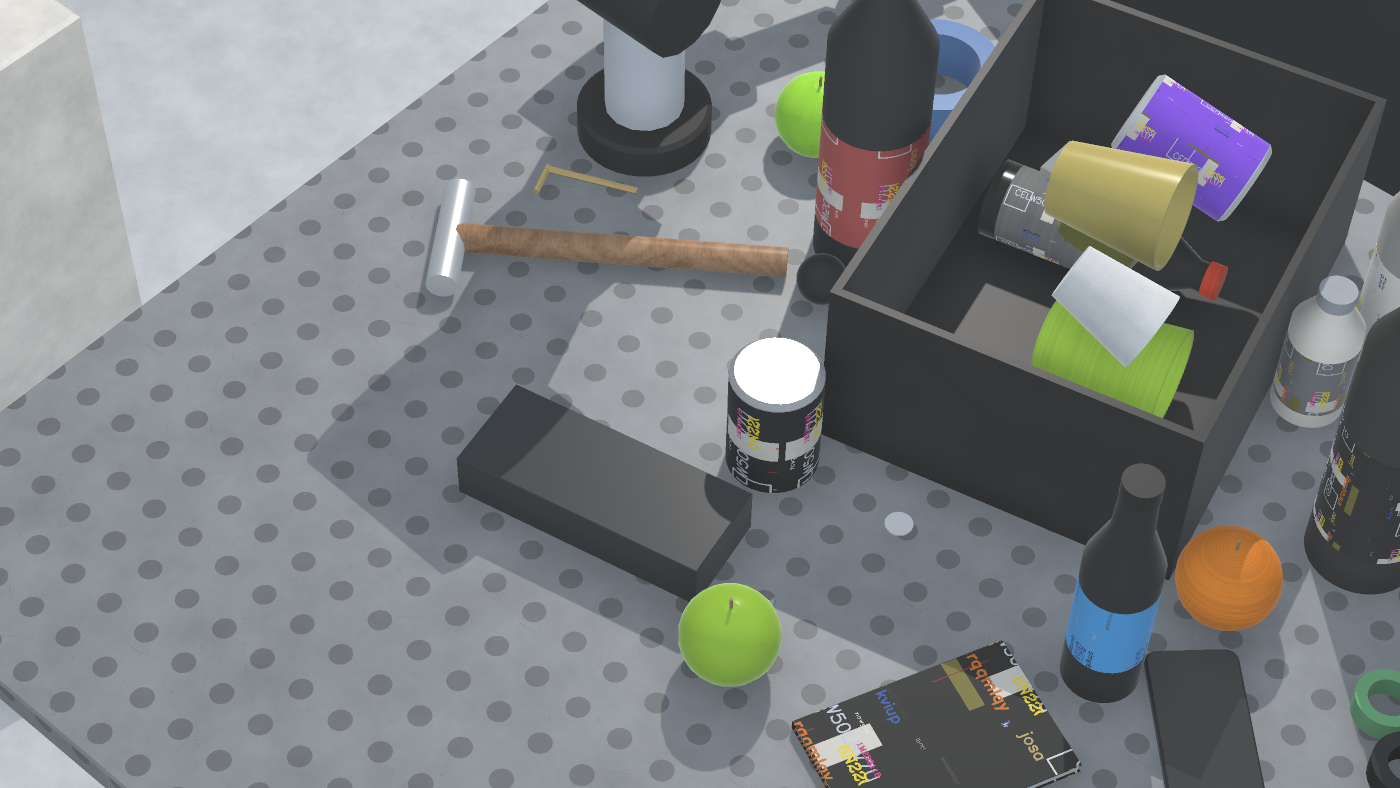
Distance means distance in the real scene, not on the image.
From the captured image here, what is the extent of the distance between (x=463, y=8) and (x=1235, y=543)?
1.932 meters

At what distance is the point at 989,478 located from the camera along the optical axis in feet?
6.946

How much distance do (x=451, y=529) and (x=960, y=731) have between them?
0.425 metres

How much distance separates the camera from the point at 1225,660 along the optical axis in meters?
2.042

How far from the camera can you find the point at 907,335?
2.044 metres

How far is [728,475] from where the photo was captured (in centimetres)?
215.5

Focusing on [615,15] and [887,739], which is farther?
[615,15]

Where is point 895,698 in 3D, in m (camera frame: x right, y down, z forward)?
(0.144, 0.224, 2.014)

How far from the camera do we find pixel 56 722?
6.562 ft

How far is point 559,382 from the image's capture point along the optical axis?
87.10 inches

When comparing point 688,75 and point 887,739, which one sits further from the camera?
point 688,75

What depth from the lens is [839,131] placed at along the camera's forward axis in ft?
7.115

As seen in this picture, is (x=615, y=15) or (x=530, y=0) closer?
(x=615, y=15)

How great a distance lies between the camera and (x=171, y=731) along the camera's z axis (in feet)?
6.552

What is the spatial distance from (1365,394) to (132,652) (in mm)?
922

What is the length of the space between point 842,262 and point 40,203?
779 millimetres

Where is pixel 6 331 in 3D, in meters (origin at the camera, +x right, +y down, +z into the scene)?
(-0.659, -0.059, 2.600)
